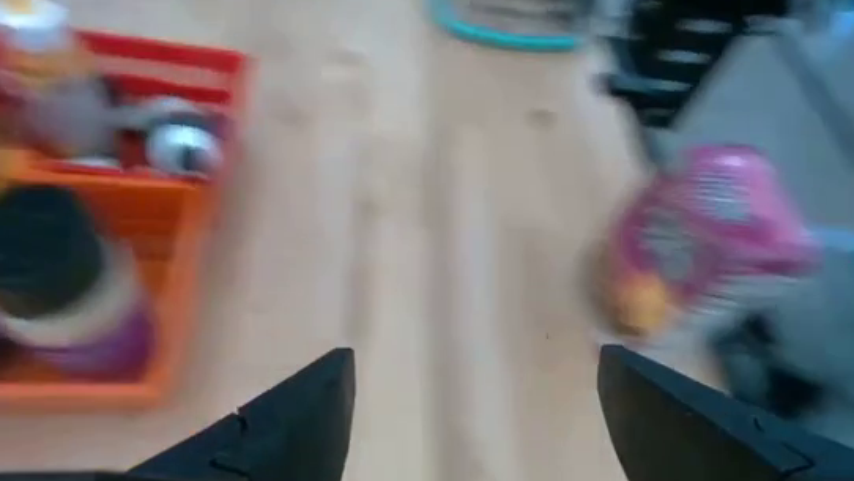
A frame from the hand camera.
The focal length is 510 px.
> Are my fingertips within 30 cm of the orange tray located at (155,208)?
Options: Yes | No
Yes
> For this image, determine the depth of the black lid located at (24,254).
Options: 16.2 cm | 7.4 cm
16.2 cm
> Operator question: how far should I jog the arm left/right and up/down to center on the black lid located at (24,254)?
Options: left by 14.0 cm, then up by 0.6 cm | right by 14.0 cm, then up by 0.6 cm
left by 14.0 cm, then up by 0.6 cm
